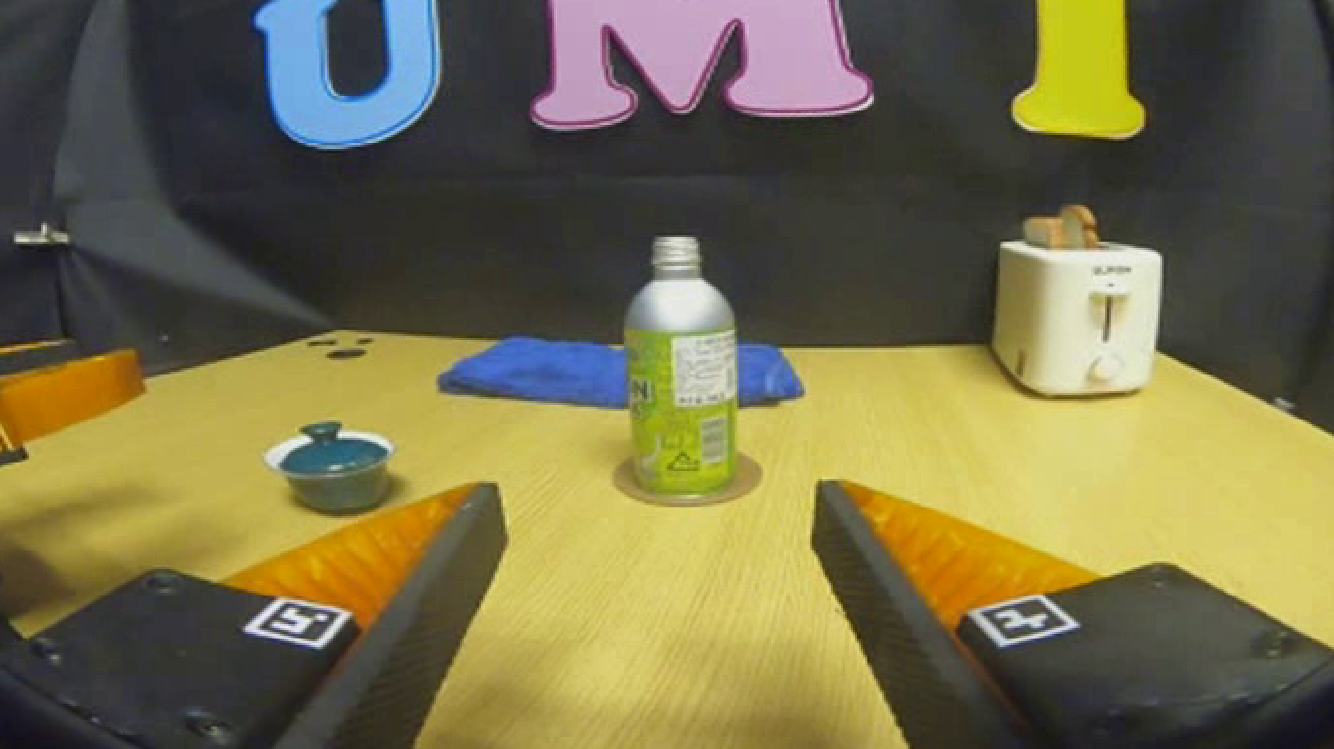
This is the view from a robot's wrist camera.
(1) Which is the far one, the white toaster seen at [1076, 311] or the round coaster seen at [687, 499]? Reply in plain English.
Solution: Out of the white toaster seen at [1076, 311] and the round coaster seen at [687, 499], the one further from the camera is the white toaster.
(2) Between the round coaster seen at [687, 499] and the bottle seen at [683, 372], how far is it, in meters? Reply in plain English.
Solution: The bottle seen at [683, 372] and the round coaster seen at [687, 499] sit about 0.088 meters from each other.
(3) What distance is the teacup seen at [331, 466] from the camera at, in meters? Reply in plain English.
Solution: From the lens, the teacup seen at [331, 466] is about 0.327 meters away.
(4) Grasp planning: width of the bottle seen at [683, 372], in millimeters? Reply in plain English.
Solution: The bottle seen at [683, 372] measures 61 millimeters across.
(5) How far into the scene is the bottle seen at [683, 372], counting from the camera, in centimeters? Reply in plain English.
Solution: The distance between the lens and the bottle seen at [683, 372] is 33.9 centimeters.
